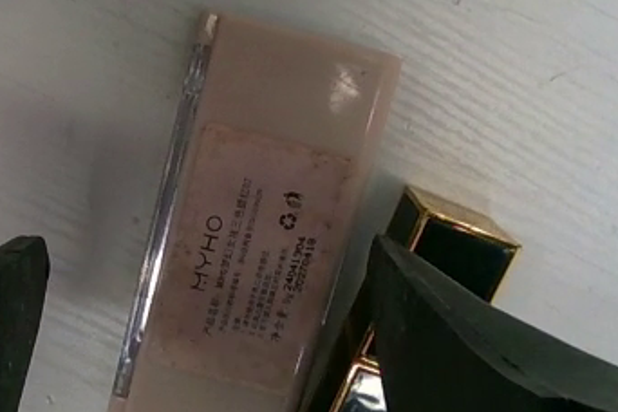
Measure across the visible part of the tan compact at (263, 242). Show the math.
Real size: about 4.4 cm
Edges: (156, 215), (337, 262)
Size in pixels = sqrt((337 - 156)^2 + (262 - 215)^2) = 187 px
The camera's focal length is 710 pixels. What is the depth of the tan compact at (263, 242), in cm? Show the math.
Distance from the camera = focal length * real size / size in pixels = 710 * 4.4 / 187 = 16.7 cm
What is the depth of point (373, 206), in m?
0.17
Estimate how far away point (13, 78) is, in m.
0.17
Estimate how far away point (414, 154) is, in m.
0.17
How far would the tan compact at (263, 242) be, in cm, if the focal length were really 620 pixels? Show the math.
Distance from the camera = focal length * real size / size in pixels = 620 * 4.4 / 187 = 14.6 cm
